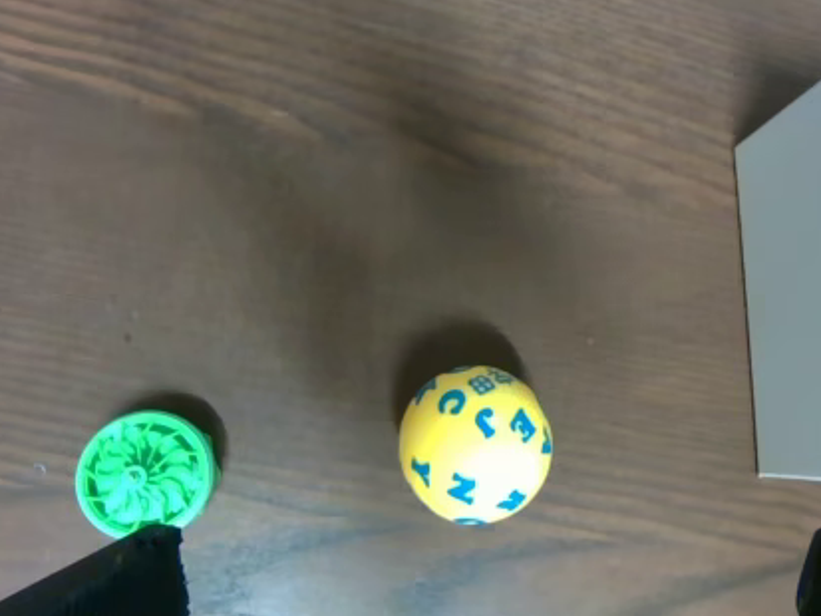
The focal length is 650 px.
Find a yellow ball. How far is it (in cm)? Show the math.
Location: (476, 444)
Edges: (439, 375), (510, 516)
Span in pixels = sqrt((510 - 439)^2 + (516 - 375)^2) = 158 px
Physical span ≈ 6.3 cm
Distance = focal length * physical span / span in pixels = 650 * 6.3 / 158 = 25.9 cm
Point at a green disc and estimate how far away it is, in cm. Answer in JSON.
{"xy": [146, 481], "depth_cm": 25.3}
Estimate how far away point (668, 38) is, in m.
0.374
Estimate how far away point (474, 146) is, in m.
0.339
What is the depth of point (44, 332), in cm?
28.3
